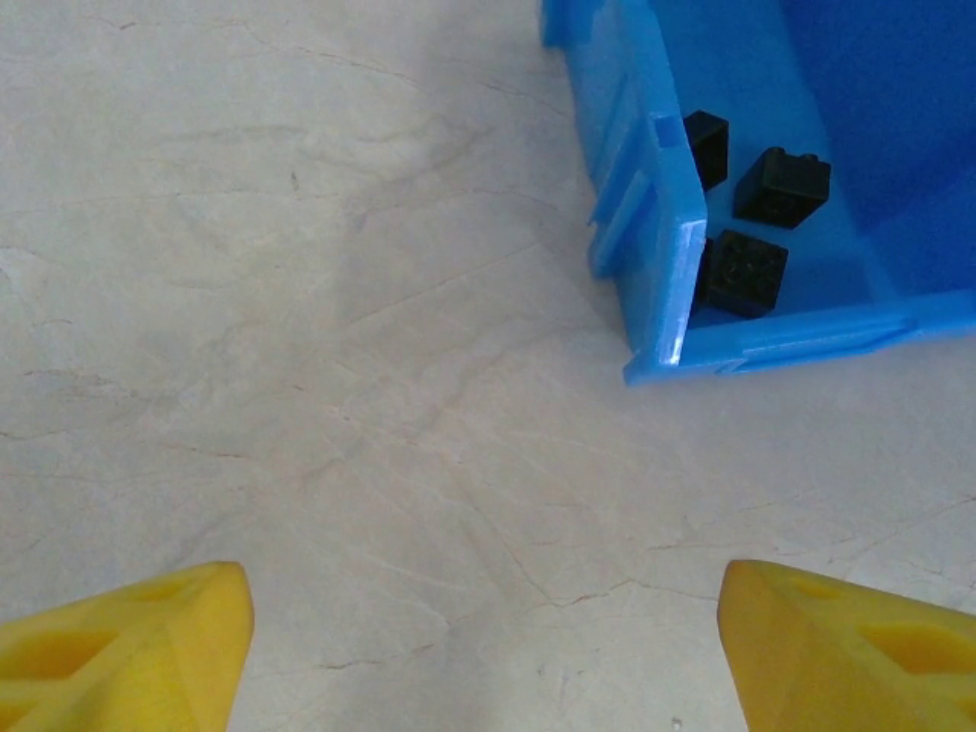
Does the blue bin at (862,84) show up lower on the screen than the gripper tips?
No
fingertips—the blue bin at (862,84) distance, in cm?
Approximately 30.3 centimetres
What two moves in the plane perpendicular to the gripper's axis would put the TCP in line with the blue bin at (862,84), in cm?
Right by 17.7 centimetres, then up by 7.0 centimetres
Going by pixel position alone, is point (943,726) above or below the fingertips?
Below
